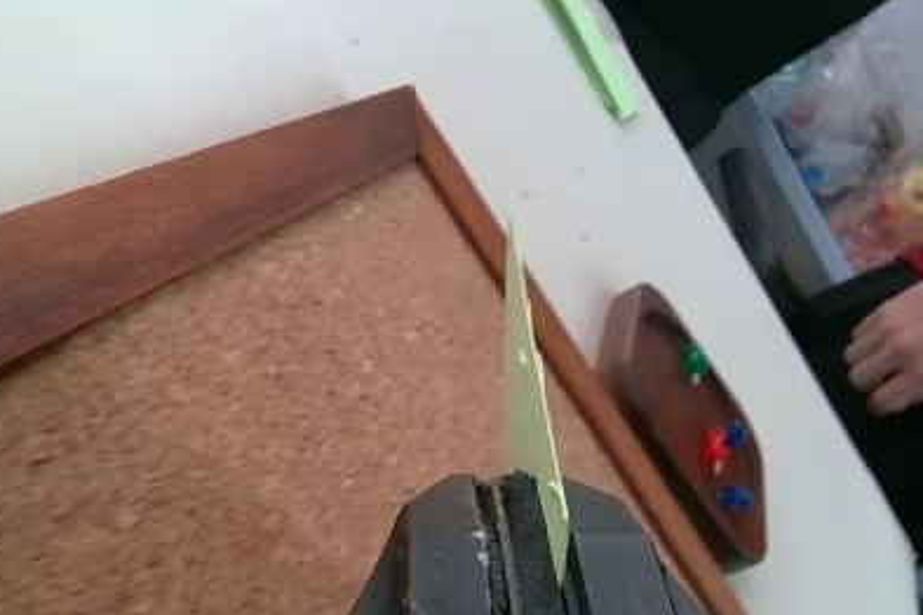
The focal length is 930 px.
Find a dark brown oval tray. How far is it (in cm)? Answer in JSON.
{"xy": [679, 451], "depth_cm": 31.6}
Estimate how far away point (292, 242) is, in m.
0.186
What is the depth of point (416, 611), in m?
0.068
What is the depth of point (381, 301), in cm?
20.1
